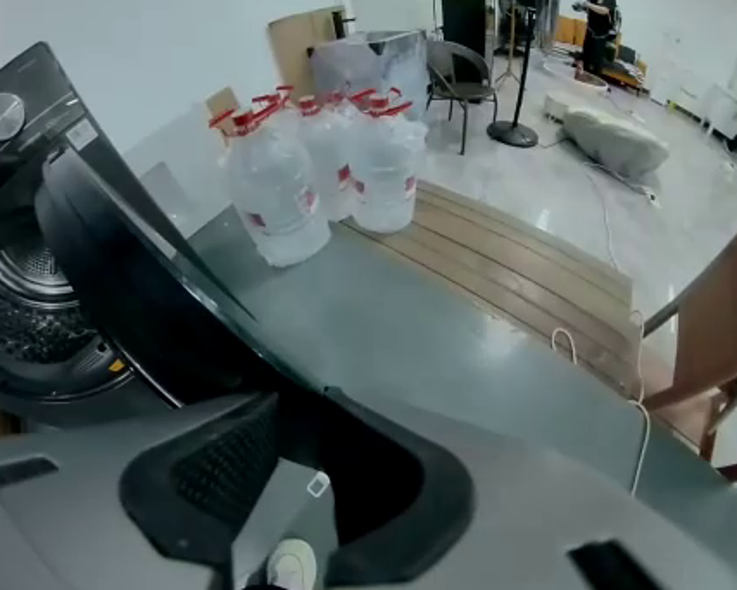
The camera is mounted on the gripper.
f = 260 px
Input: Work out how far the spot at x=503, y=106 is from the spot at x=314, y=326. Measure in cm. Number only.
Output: 287.4
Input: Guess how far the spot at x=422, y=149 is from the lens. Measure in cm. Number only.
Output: 84.2
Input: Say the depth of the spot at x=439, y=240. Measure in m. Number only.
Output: 1.075
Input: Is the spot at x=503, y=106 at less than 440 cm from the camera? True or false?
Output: True
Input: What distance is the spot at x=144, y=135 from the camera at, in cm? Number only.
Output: 75.1
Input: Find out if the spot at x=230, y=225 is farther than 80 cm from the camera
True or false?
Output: True
